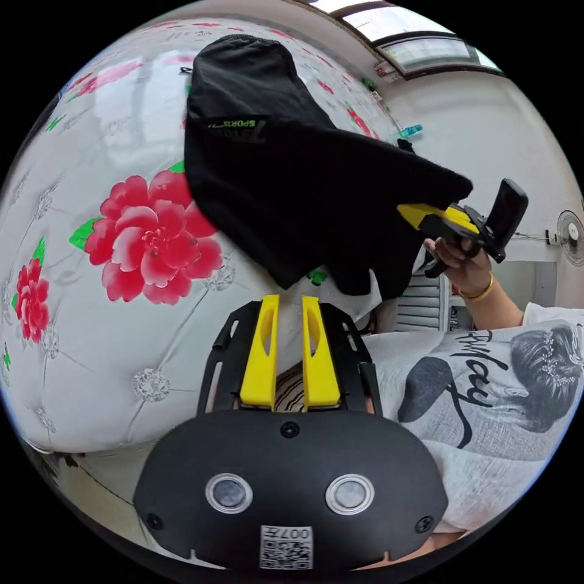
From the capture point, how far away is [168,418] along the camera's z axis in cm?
10.1

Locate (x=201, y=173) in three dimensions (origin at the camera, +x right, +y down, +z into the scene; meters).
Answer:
(-0.083, -0.112, 0.116)

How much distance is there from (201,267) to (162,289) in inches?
1.44

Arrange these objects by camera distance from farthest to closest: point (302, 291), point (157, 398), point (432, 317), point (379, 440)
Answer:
point (432, 317), point (302, 291), point (157, 398), point (379, 440)

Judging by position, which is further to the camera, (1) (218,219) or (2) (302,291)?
(2) (302,291)

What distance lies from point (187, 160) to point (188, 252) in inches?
3.58

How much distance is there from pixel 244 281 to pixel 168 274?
66 millimetres

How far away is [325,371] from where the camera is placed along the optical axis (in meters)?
0.072

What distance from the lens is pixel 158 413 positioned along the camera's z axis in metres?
0.096

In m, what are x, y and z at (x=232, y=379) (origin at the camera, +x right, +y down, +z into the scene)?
(-0.026, 0.035, 0.066)

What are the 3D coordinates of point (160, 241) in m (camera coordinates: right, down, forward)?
(-0.106, -0.045, 0.107)

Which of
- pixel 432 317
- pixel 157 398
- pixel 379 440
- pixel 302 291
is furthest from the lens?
pixel 432 317

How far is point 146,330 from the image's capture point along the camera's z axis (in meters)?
0.099

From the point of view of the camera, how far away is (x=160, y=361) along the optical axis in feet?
0.338

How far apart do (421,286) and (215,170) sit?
4.955 feet

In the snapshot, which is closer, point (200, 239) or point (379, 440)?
point (379, 440)

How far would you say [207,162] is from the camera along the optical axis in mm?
114

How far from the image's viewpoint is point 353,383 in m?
0.066

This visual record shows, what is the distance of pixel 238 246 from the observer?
146 millimetres

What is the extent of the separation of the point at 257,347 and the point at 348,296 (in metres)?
0.183

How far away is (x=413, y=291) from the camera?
120.2 centimetres

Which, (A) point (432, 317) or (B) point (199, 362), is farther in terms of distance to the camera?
(A) point (432, 317)

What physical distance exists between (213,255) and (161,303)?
58mm
